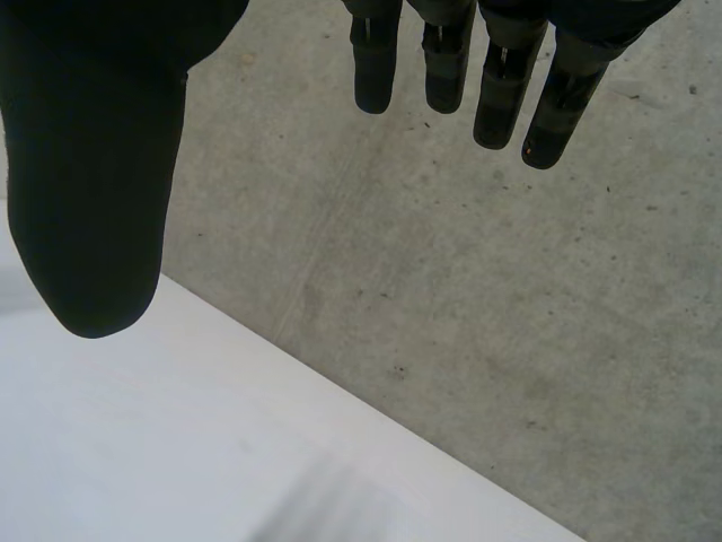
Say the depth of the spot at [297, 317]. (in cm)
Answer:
74.2 cm
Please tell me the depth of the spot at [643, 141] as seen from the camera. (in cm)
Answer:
57.6 cm
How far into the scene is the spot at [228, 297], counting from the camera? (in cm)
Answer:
77.8 cm
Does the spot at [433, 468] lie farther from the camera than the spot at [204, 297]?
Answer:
no
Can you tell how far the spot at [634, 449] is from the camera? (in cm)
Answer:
60.0 cm
